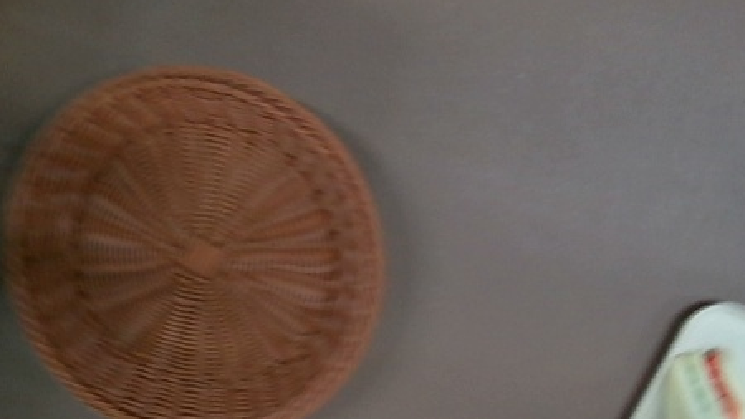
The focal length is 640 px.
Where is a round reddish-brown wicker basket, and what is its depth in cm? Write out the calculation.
Pixel: (194, 244)
Edge pixels: (7, 255), (383, 255)
Span in pixels = 383 - 7 = 376 px
True span ~ 28.8 cm
Distance = focal length * true span / span in pixels = 640 * 28.8 / 376 = 49.0 cm
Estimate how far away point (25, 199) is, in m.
0.48
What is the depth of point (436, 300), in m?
0.55
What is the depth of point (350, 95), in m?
0.51
